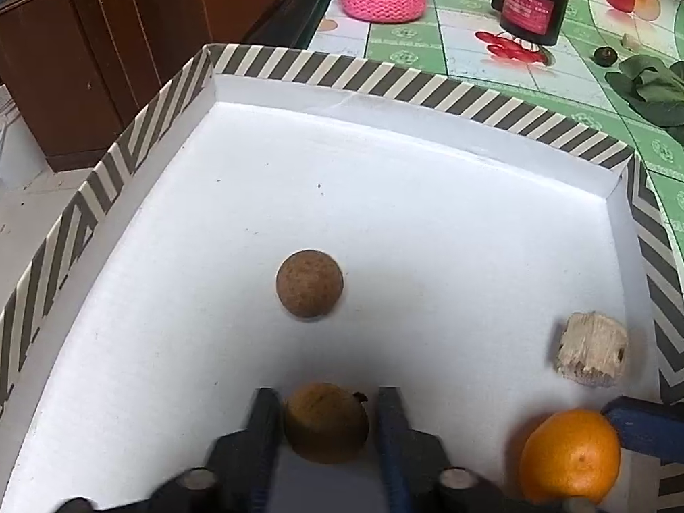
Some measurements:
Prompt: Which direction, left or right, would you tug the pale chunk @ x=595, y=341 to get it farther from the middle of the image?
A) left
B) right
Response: B

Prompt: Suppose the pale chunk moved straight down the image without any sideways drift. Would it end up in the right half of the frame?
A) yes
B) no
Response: A

